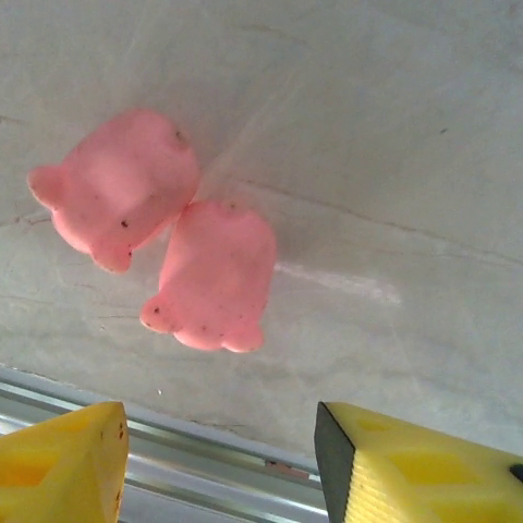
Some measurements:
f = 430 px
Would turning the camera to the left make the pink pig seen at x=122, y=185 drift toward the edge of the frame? No.
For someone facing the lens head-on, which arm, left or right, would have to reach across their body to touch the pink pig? Left.
